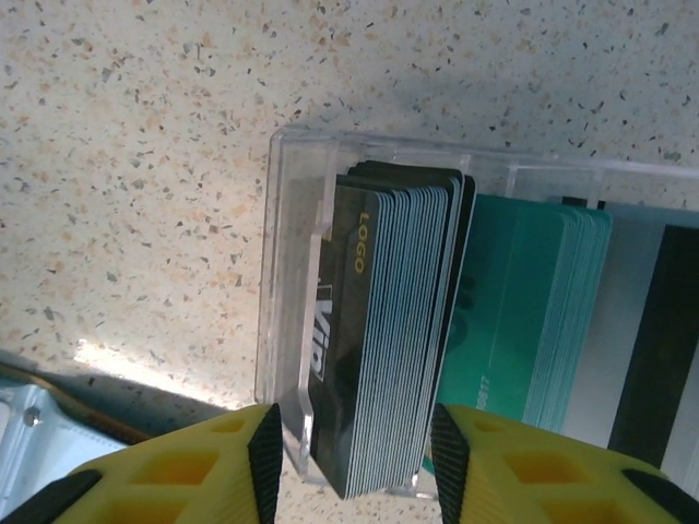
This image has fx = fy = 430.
Find the depth of the spot at pixel (410, 484).

12.3 centimetres

Estimate depth: the spot at pixel (40, 27).

13.3 centimetres

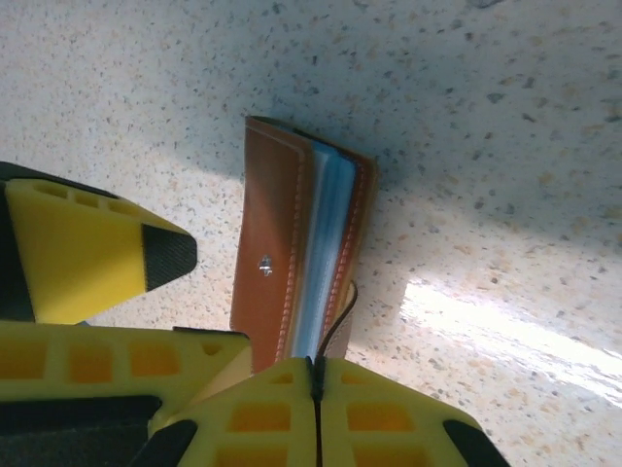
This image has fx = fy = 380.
Find the depth of the spot at pixel (25, 69).

30.9 centimetres

Estimate depth: the spot at pixel (555, 386).

12.9 centimetres

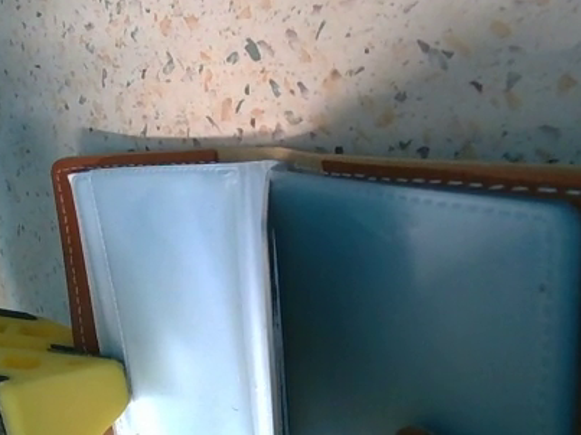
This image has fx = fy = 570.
Find the depth of the spot at pixel (147, 195).

13.7 centimetres

Estimate depth: the spot at pixel (64, 382).

14.0 centimetres

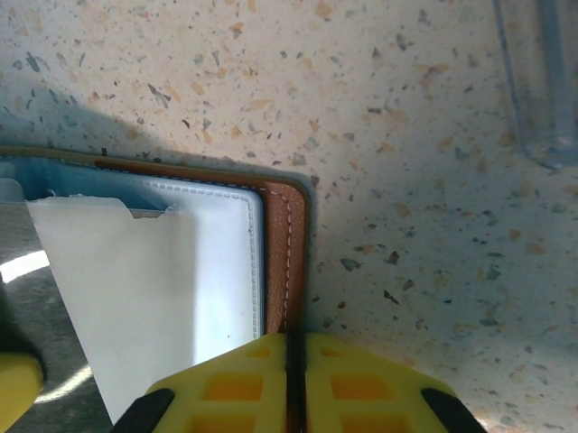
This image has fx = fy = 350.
Find the depth of the spot at pixel (165, 268).

9.0 centimetres

Estimate depth: the spot at pixel (13, 234).

9.0 centimetres

